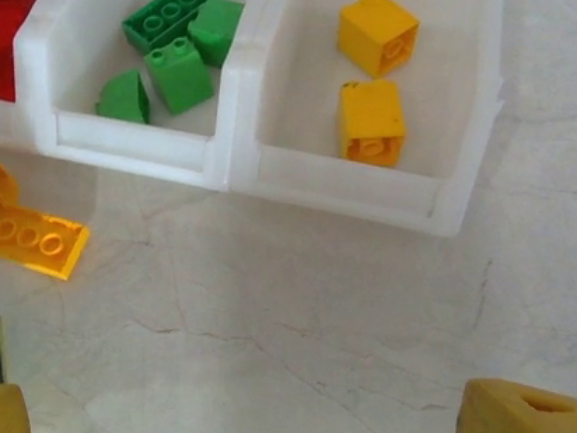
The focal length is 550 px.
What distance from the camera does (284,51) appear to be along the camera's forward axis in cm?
31.9

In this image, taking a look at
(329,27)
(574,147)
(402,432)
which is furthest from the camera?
(329,27)

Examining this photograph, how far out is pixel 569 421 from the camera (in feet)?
0.256

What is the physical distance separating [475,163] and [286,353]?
0.133 m

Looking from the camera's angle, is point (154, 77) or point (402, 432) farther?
point (154, 77)

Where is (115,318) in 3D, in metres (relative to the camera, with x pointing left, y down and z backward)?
(0.096, 0.056, -0.296)

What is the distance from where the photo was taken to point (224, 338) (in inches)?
11.47

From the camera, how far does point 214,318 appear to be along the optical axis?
29.6 cm

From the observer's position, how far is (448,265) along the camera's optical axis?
309mm

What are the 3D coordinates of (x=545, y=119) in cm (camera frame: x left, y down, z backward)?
(-15.6, -5.9, -35.1)

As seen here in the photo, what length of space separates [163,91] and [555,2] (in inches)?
10.96

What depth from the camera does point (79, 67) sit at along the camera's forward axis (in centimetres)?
32.1

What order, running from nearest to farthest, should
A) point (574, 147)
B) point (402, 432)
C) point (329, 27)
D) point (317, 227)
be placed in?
point (402, 432), point (317, 227), point (574, 147), point (329, 27)

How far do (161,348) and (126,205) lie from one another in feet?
0.302

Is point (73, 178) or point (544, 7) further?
point (544, 7)

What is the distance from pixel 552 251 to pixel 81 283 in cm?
26.1

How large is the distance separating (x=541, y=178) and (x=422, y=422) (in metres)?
0.158

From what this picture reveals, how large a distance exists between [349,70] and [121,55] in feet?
0.515

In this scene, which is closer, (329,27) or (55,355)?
(55,355)

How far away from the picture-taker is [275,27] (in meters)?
0.284

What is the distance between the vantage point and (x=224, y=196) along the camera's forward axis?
33.0cm

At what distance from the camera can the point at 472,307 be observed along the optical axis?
0.298 meters

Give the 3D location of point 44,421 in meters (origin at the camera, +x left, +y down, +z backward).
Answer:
(0.126, 0.105, -0.272)
